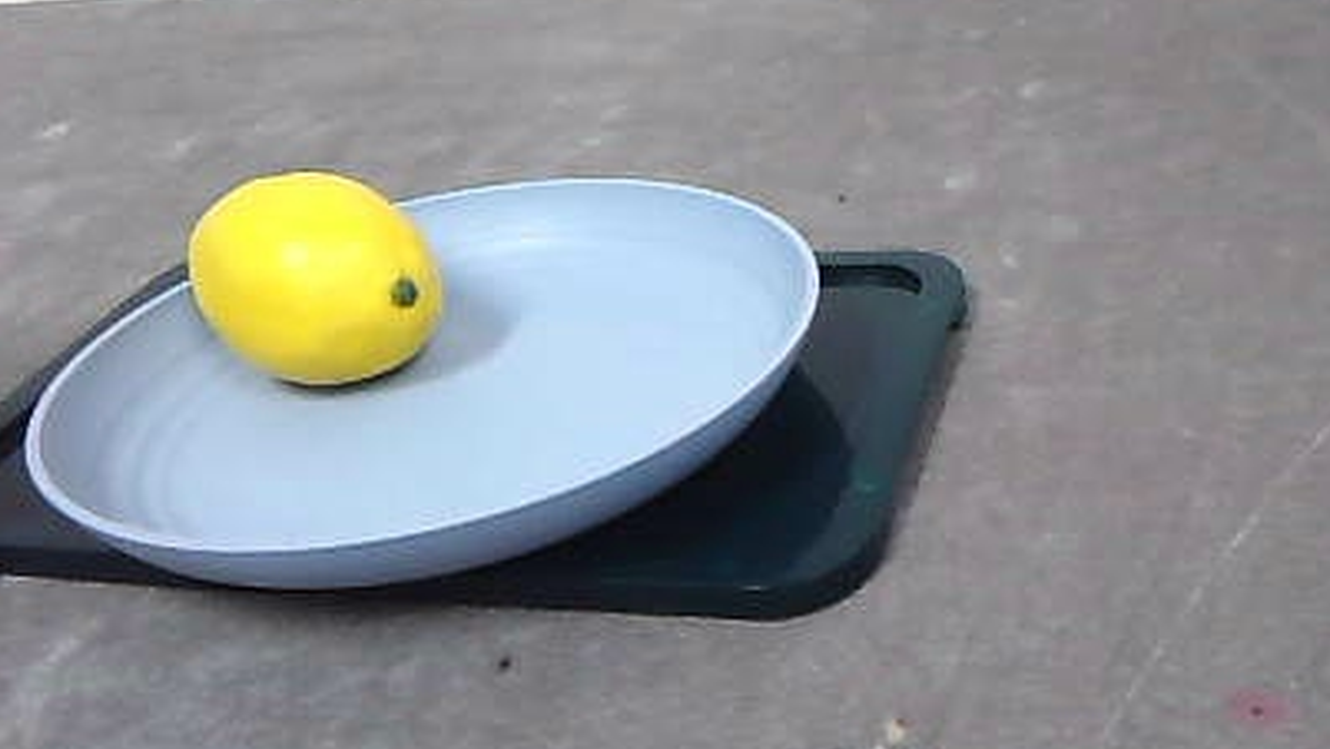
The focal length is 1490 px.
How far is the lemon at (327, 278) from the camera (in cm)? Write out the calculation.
True span ≈ 6.4 cm
Opposite edges: (190, 278), (439, 278)
Span in pixels = 439 − 190 = 249 px
Depth = focal length × true span / span in pixels = 1490 × 6.4 / 249 = 38.3 cm
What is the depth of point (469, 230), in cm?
45.8
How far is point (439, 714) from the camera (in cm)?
31.6
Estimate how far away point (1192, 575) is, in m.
0.324
